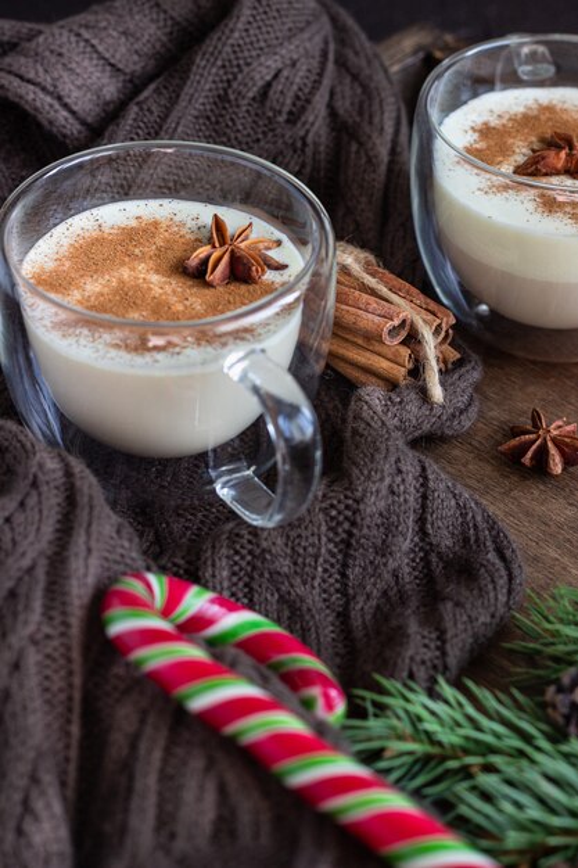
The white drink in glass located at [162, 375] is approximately 7.5 cm in width.
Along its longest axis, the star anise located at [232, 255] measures 2.9 cm.
